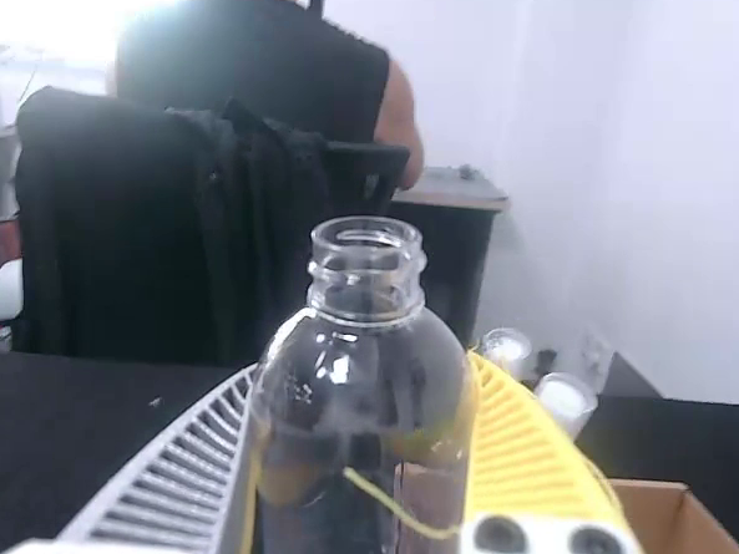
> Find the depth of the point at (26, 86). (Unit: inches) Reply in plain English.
Along the camera's viewing axis, the point at (26, 86) is 71.4 in out.
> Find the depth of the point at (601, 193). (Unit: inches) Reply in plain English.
Along the camera's viewing axis, the point at (601, 193) is 65.3 in out.
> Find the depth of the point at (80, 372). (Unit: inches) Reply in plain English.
Along the camera's viewing axis, the point at (80, 372) is 18.1 in out.
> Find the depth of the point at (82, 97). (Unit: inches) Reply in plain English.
Along the camera's viewing axis, the point at (82, 97) is 21.4 in out.
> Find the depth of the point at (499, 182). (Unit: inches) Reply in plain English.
Along the camera's viewing axis, the point at (499, 182) is 80.1 in out.
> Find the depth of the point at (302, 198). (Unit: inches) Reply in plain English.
Along the camera's viewing axis, the point at (302, 198) is 23.8 in out.
